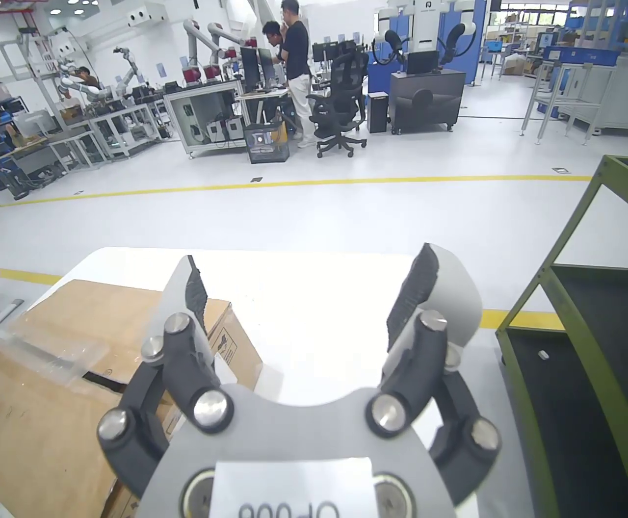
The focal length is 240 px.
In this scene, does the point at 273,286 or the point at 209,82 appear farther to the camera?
the point at 209,82

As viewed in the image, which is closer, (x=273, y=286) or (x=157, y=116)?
(x=273, y=286)

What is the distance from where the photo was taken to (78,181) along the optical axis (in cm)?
338.6

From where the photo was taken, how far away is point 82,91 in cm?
350.8

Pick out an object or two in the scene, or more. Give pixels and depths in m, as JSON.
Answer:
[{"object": "box", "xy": [73, 353], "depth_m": 0.259}]

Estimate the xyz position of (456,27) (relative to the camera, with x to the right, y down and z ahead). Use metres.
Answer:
(1.820, -2.685, 2.568)

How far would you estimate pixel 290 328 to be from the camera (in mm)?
433

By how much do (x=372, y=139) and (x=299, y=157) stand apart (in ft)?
3.46

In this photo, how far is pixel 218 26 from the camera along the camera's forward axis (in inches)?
124.74

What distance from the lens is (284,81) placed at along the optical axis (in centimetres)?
328.1

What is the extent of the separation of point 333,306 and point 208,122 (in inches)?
150.03

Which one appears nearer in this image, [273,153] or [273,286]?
[273,286]

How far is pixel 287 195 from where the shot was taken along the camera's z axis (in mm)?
2171

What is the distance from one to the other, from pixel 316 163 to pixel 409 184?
1.12 meters

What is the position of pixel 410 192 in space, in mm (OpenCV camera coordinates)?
(883, -486, 1958)

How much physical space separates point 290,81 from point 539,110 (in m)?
3.65

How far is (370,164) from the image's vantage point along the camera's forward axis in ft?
8.16

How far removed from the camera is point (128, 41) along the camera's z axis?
4313 millimetres
